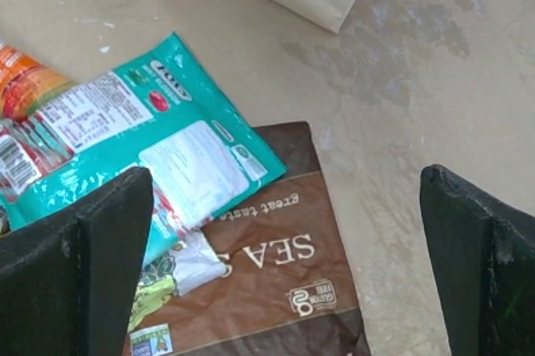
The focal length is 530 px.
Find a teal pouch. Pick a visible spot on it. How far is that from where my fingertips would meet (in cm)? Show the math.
Where the fingertips would meet: pixel (285, 176), depth ≈ 15.0 cm
Teal pouch: pixel (155, 113), depth ≈ 36.6 cm
Forward = object depth - fingertip depth = 36.6 - 15.0 = 21.6 cm
Right of the fingertips ≈ -9.1 cm
Down from the fingertips ≈ -2.0 cm
Straight-line distance = sqrt(forward^2 + right^2 + down^2) = sqrt(21.6^2 + (-9.1)^2 + (-2.0)^2) = 23.5 cm
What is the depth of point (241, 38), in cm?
43.8
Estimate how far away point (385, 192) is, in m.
0.416
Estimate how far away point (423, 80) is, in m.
0.462
